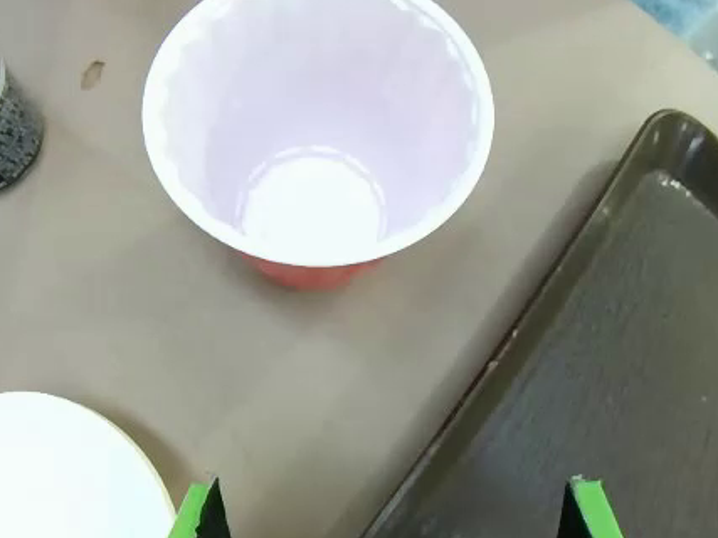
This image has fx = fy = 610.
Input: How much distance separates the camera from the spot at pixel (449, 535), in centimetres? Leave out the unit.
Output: 23.1
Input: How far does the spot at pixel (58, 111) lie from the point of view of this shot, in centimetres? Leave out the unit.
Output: 26.8
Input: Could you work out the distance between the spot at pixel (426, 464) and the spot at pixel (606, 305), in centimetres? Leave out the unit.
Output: 11.5
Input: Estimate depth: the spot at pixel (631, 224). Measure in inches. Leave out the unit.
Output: 10.8
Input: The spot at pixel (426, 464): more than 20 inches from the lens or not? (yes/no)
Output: No.
